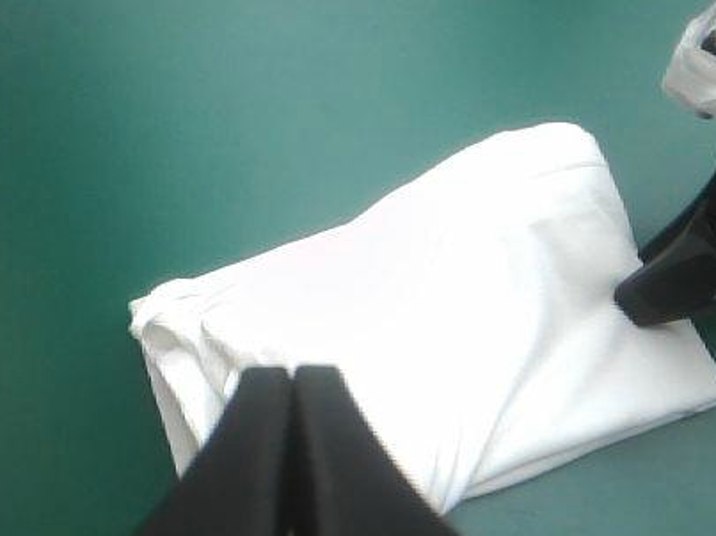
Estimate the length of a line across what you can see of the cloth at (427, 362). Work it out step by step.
Actual span ≈ 15.6 cm
Opposite edges: (367, 210), (479, 492)
Span in the image = √((479 - 367)² + (492 - 210)²) = 303 px
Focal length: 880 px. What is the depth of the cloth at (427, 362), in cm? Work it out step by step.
Depth = focal length × actual span / span in the image = 880 × 15.6 / 303 = 45.3 cm
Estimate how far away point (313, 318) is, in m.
0.45
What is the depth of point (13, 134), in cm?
54.0
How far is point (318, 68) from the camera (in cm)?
53.7
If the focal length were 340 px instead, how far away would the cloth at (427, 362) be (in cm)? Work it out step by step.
Depth = focal length × actual span / span in the image = 340 × 15.6 / 303 = 17.5 cm
